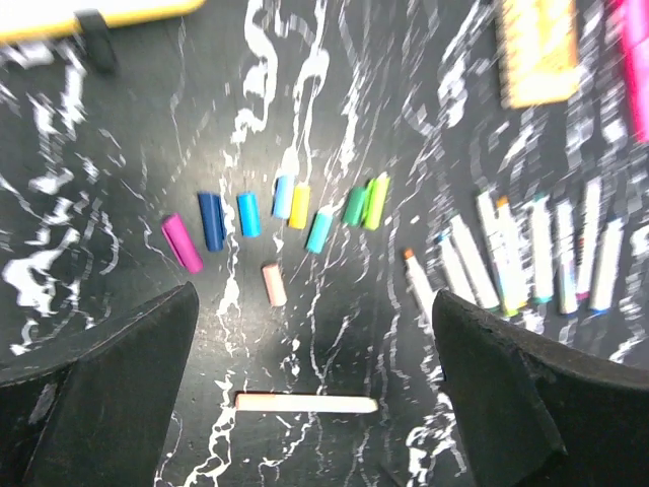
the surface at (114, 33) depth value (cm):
25
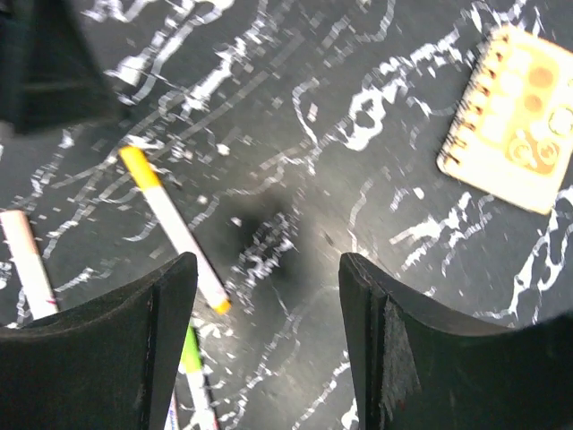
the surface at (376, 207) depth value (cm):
24
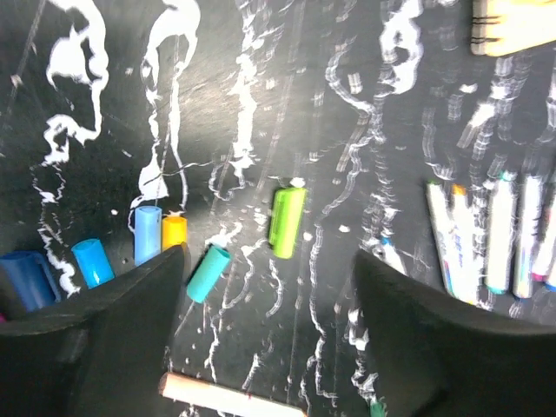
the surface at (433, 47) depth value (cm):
21
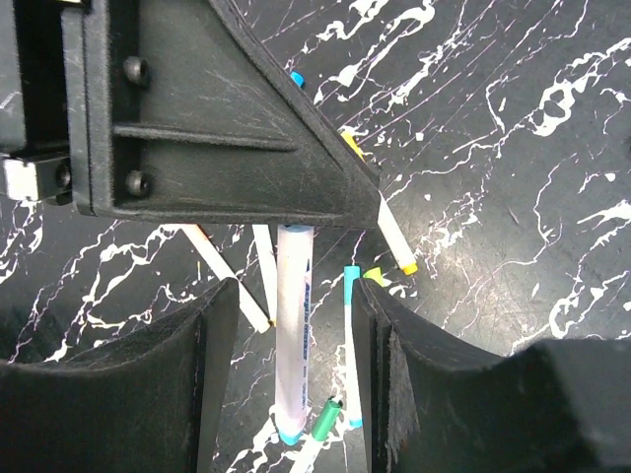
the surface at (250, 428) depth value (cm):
32
